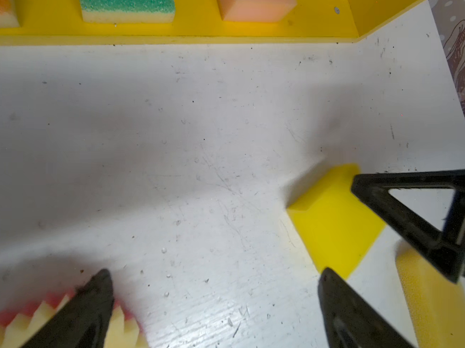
In image coordinates, is the end effector's position right of the pale yellow sponge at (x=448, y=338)? Answer in JSON. Answer: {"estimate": false}
To steer the gripper away from the pale yellow sponge, which vertical direction in the image is correct? Answer in JSON. Answer: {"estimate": "up"}
Looking at this image, if the gripper moves 5.6 cm forward, will the fingertips travel beyond the pale yellow sponge? Answer in JSON. Answer: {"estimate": false}
